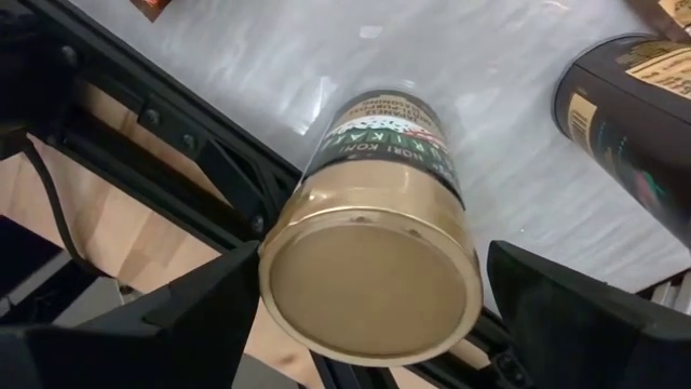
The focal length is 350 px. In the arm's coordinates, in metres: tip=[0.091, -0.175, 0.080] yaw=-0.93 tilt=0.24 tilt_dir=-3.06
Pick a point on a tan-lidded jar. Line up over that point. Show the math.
Tan-lidded jar: at (373, 275)
Spot straight below the gripper: (380, 258)
Offset right in the picture ≈ -0.001 m
Offset up in the picture ≈ 0.009 m, after correcting for the viewing angle (in raw pixels, the point is below the landing spot)
Picture right, in the arm's axes = (cos(yaw), sin(yaw)) = (cos(-0.93), sin(-0.93)) = (0.598, -0.802)
Picture up, in the arm's axes = (-sin(yaw), cos(yaw)) = (0.802, 0.598)
Move = offset right × picture right + offset up × picture up = -0.001 × (0.598, -0.802) + 0.009 × (0.802, 0.598) = (0.007, 0.006) m
New position = tip + move = (0.091, -0.175) + (0.007, 0.006) = (0.098, -0.169) m
Length of the move = √(0.007² + 0.006²) = 0.009 m
Lined up before the move (within 0.02 m)? 0.009 < 0.02, so yes
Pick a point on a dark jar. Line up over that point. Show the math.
Dark jar: at (632, 108)
Spot straight below the gripper: (380, 258)
Offset right in the picture ≈ 0.076 m
Offset up in the picture ≈ 0.040 m
Picture right, in the arm's axes = (cos(yaw), sin(yaw)) = (cos(-0.93), sin(-0.93)) = (0.598, -0.802)
Picture up, in the arm's axes = (-sin(yaw), cos(yaw)) = (0.802, 0.598)
Move = offset right × picture right + offset up × picture up = 0.076 × (0.598, -0.802) + 0.040 × (0.802, 0.598) = (0.078, -0.037) m
New position = tip + move = (0.091, -0.175) + (0.078, -0.037) = (0.169, -0.212) m
Length of the move = √(0.078² + (-0.037)²) = 0.086 m
Lined up before the move (within 0.02 m)? 0.086 ≥ 0.02, so no
